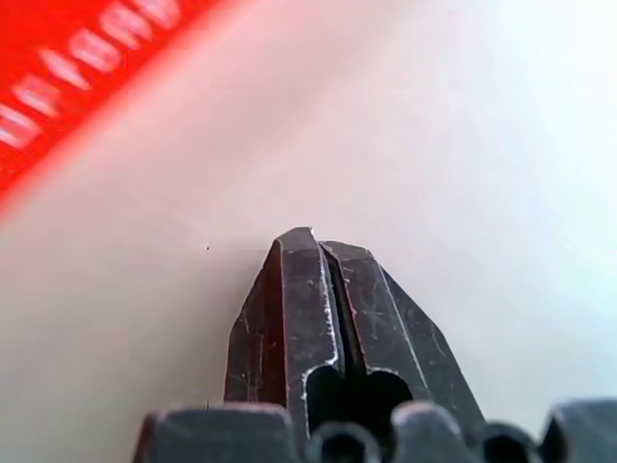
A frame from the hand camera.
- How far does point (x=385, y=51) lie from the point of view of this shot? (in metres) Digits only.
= 0.119
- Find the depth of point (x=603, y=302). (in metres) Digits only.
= 0.110
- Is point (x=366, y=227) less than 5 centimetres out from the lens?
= no
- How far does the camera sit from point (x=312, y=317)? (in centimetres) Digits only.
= 6.6
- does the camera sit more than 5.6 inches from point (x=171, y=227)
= no
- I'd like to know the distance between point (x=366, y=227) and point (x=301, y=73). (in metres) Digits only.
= 0.040
